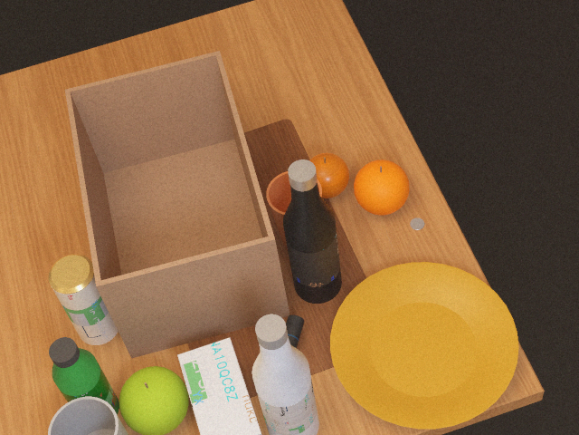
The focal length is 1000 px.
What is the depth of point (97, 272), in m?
1.091
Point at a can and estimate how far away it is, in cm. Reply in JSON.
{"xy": [81, 299], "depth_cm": 114.3}
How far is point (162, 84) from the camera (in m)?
1.279
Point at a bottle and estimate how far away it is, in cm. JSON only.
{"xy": [311, 237], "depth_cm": 112.1}
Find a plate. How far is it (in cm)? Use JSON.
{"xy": [424, 345], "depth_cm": 118.6}
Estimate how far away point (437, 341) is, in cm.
118.8
